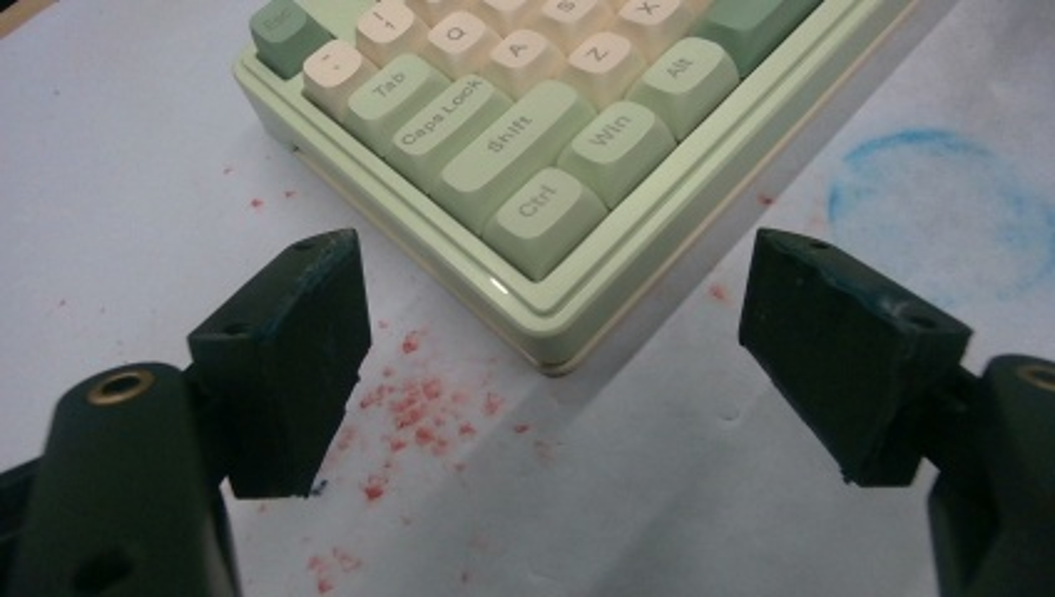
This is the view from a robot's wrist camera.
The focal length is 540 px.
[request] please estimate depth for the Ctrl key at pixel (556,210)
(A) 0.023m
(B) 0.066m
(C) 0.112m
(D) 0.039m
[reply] (C) 0.112m
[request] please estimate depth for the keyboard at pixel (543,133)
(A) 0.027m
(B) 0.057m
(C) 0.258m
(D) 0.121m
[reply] (D) 0.121m
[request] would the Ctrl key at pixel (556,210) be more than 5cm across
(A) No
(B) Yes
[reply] (A) No
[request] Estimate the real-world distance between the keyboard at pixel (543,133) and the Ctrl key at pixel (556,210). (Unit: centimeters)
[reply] 2.1cm
